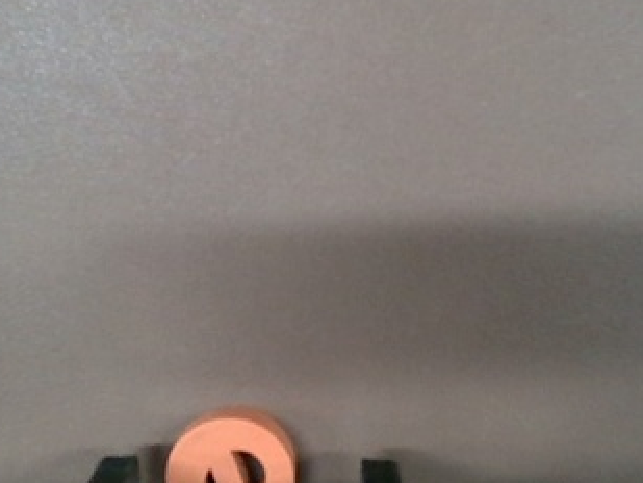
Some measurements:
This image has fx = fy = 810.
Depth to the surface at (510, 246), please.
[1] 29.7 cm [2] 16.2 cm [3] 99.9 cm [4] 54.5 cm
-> 2
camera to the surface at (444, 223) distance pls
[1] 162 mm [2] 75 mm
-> 1
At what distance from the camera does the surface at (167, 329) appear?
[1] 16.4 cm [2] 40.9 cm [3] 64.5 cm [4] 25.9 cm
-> 1
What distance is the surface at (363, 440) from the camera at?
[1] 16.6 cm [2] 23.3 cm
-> 1
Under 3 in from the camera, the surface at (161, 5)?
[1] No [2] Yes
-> 1
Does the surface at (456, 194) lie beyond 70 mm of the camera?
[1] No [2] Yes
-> 2
